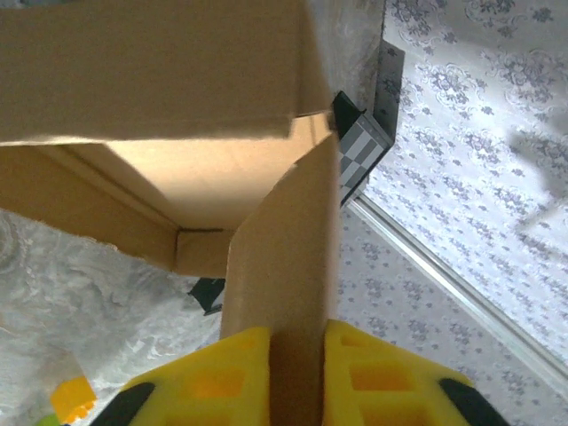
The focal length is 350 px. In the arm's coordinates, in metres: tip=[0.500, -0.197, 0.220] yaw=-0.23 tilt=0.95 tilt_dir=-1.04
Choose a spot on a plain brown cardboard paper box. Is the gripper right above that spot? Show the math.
Plain brown cardboard paper box: at (156, 117)
Where the gripper would land: (267, 316)
Error right in the picture ≈ 0.013 m (measured parallel to the ground, though from here the point appears left of the landing spot)
Error up in the picture ≈ 0.018 m
Picture right, in the arm's axes = (cos(yaw), sin(yaw)) = (cos(-0.23), sin(-0.23)) = (0.974, -0.228)
Picture up, in the arm's axes = (-sin(yaw), cos(yaw)) = (0.228, 0.974)
Move = error right * picture right + error up * picture up = 0.013 * (0.974, -0.228) + 0.018 * (0.228, 0.974) = (0.017, 0.015) m
Target = tip + move = (0.500, -0.197) + (0.017, 0.015) = (0.517, -0.182) m
Distance to move = sqrt(0.017^2 + 0.015^2) = 0.023 m
Lined up (within 0.02 m)? 0.023 >= 0.02, so no
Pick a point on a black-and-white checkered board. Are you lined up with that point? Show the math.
Black-and-white checkered board: at (366, 142)
Where the gripper would land: (267, 316)
Error right in the picture ≈ 0.281 m
Error up in the picture ≈ -0.278 m (measured parallel to the ground, though from here the point appears above the landing spot)
Picture right, in the arm's axes = (cos(yaw), sin(yaw)) = (cos(-0.23), sin(-0.23)) = (0.974, -0.228)
Picture up, in the arm's axes = (-sin(yaw), cos(yaw)) = (0.228, 0.974)
Move = error right * picture right + error up * picture up = 0.281 * (0.974, -0.228) + (-0.278) * (0.228, 0.974) = (0.210, -0.335) m
Target = tip + move = (0.500, -0.197) + (0.210, -0.335) = (0.710, -0.532) m
Distance to move = sqrt(0.210^2 + (-0.335)^2) = 0.395 m
Lined up (within 0.02 m)? 0.395 >= 0.02, so no
